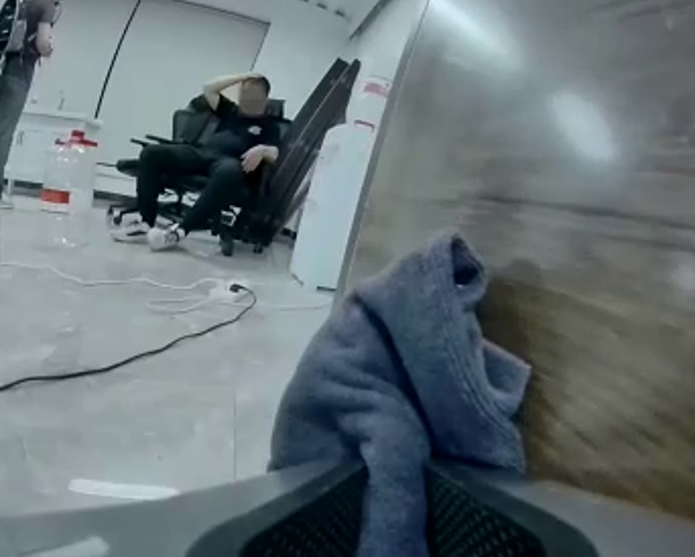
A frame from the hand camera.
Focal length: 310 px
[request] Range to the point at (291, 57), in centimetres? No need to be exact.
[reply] 304
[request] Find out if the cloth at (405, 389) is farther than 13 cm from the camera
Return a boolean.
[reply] False
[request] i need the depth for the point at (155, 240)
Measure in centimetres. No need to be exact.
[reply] 144
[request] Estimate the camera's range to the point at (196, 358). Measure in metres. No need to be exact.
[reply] 0.65
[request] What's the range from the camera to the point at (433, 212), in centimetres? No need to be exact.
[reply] 13
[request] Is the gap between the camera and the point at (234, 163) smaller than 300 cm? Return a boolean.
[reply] True
